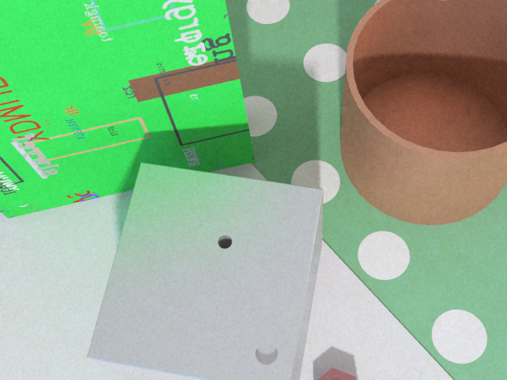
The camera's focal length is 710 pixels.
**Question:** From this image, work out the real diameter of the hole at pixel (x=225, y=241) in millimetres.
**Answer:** 6mm

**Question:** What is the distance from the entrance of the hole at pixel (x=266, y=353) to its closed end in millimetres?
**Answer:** 4mm

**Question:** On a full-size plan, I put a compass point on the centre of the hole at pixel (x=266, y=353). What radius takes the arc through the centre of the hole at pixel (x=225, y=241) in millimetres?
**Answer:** 48mm

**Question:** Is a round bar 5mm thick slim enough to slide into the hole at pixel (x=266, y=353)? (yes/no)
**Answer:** yes

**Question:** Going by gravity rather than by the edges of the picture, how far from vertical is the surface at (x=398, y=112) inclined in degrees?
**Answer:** 90°

